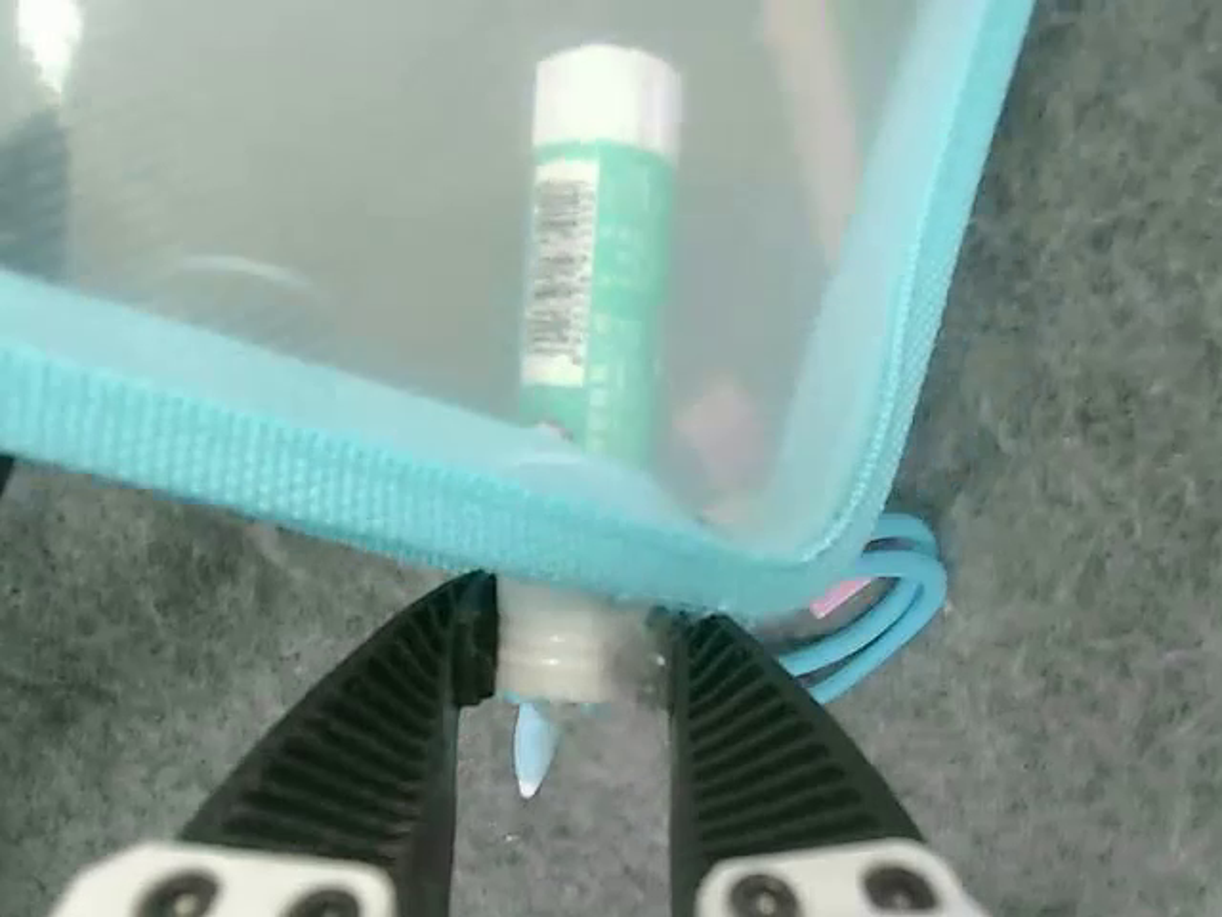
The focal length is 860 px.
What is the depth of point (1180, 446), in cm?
20.0
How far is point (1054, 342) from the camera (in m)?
0.192
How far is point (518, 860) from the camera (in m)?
0.235
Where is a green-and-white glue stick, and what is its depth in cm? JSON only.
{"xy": [596, 287], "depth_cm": 12.1}
